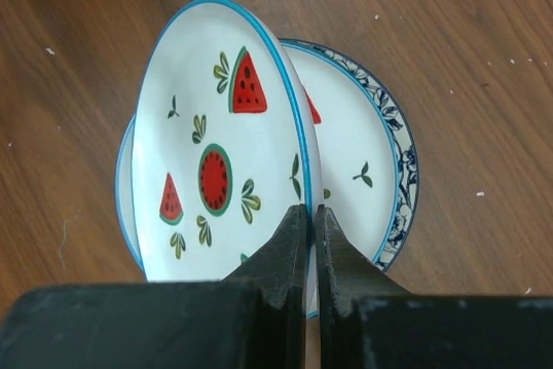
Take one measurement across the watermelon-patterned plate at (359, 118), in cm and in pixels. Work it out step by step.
True span ≈ 16.2 cm
Edge pixels: (338, 53), (392, 261)
Apparent span = √((392 − 338)² + (261 − 53)²) = 215 px
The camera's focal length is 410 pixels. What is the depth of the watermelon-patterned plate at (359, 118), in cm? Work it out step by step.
Depth = focal length × true span ÷ apparent span = 410 × 16.2 ÷ 215 = 30.9 cm
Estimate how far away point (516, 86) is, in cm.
32.5
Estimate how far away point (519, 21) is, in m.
0.33
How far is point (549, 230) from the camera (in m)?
0.32
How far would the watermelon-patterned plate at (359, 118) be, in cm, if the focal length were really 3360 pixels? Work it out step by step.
Depth = focal length × true span ÷ apparent span = 3360 × 16.2 ÷ 215 = 253.2 cm
